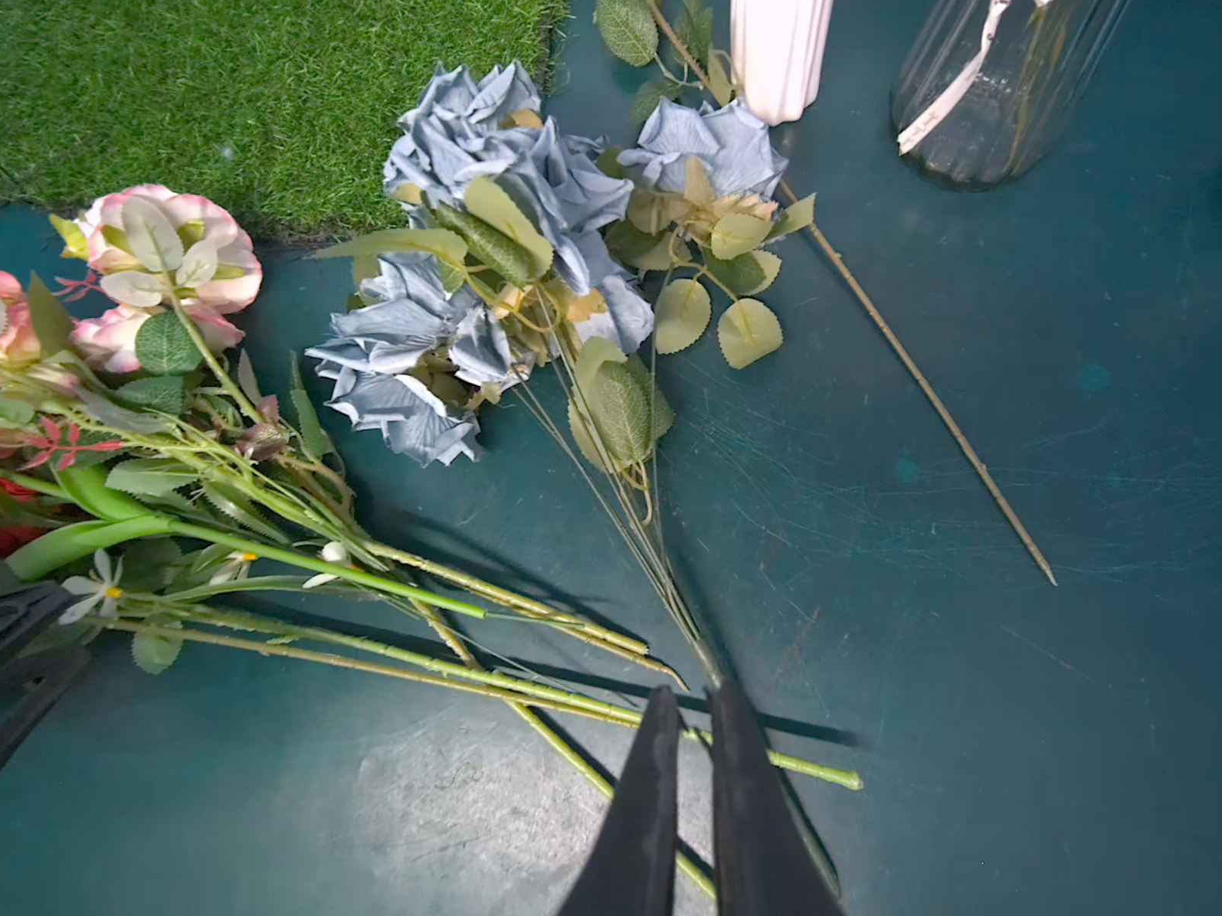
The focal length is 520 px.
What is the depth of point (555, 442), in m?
0.31
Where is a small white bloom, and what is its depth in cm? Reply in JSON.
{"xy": [99, 588], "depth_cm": 25.8}
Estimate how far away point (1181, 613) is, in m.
0.26
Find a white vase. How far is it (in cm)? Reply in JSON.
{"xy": [778, 27], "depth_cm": 28.3}
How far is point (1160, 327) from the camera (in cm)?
30.2
